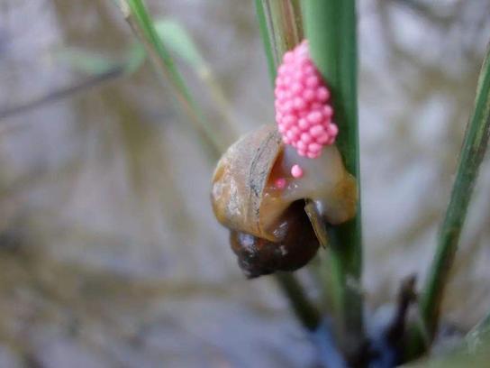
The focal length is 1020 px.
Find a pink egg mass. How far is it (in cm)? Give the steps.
Position in the image: (303, 105)
Edge pixels: (293, 50), (313, 158)
Apparent span = sqrt((313 - 293)**2 + (158 - 50)**2) = 110 px
Physical span ~ 2.7 cm
Depth = focal length * physical span / apparent span = 1020 * 2.7 / 110 = 25.0 cm
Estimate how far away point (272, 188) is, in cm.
27.3
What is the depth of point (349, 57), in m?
0.248
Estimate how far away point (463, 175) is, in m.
0.280
